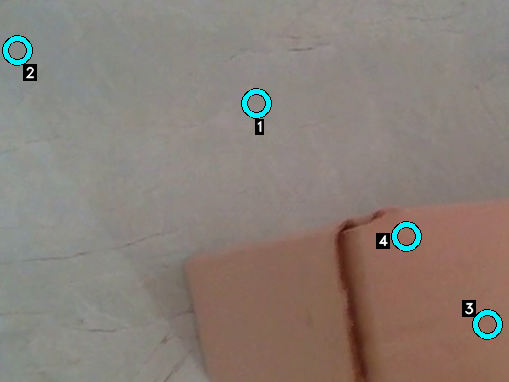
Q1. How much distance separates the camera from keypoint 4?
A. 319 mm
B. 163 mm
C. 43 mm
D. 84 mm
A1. D

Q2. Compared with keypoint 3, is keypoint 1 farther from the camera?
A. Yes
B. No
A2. A

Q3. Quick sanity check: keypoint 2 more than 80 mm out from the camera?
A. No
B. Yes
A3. B

